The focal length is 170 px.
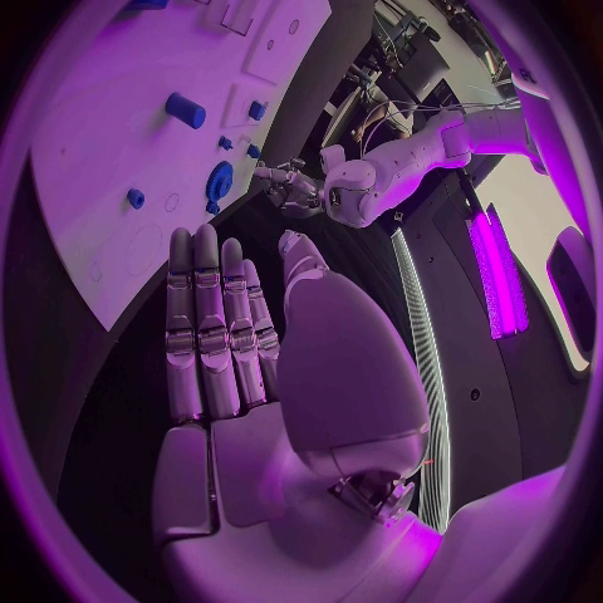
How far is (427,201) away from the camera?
80.91 inches

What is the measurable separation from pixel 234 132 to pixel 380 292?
5.036ft

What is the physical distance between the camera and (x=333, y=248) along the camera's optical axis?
1298mm

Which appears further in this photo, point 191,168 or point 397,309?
point 397,309

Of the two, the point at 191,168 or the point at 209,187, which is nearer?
the point at 191,168

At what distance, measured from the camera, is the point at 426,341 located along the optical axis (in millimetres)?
1268

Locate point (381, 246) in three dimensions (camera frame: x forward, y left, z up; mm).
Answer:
(2039, -1117, 578)

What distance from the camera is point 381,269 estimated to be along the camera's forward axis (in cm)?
170.0

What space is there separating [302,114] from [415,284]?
1.915 metres

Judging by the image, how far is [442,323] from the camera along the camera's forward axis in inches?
46.49

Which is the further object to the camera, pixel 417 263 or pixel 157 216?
pixel 417 263

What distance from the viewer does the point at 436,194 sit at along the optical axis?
192.2 centimetres

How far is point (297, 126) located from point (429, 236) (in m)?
2.225

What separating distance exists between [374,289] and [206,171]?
1475mm

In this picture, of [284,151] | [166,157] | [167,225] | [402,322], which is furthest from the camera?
[402,322]

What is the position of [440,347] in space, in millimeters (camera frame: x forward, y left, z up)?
(1113, -1217, -314)

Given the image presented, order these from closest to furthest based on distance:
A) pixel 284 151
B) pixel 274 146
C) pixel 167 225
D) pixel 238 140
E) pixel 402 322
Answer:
pixel 167 225 < pixel 238 140 < pixel 274 146 < pixel 284 151 < pixel 402 322

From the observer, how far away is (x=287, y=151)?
19.12 inches

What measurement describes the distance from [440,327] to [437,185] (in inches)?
85.05

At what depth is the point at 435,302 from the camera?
52.97 inches

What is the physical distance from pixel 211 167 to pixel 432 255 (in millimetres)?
2241

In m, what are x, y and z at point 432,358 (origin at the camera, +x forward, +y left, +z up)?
(1.136, -1.156, -0.392)

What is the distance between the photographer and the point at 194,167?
0.174m
